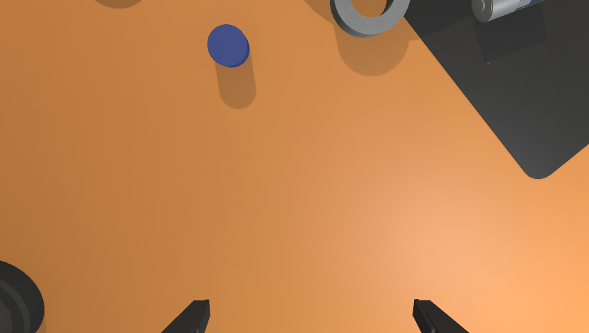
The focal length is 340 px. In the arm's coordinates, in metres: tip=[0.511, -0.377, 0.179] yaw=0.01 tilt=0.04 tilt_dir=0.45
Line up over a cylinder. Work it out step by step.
Cylinder: pixel (228, 46)
Spot straight below the gripper: (295, 204)
Error right in the picture: about -0.050 m
Error up in the picture: about 0.128 m
Picture right, in the arm's axes = (cos(yaw), sin(yaw)) = (cos(0.01), sin(0.01)) = (1.000, 0.010)
Picture up, in the arm's axes = (-sin(yaw), cos(yaw)) = (-0.010, 1.000)
Move = error right * picture right + error up * picture up = -0.050 * (1.000, 0.010) + 0.128 * (-0.010, 1.000) = (-0.051, 0.128) m
Goal = tip + move = (0.511, -0.377) + (-0.051, 0.128) = (0.460, -0.249) m
Length of the move = sqrt((-0.051)^2 + 0.128^2) = 0.138 m
Lined up already (within 0.02 m)? 0.138 >= 0.02, so no
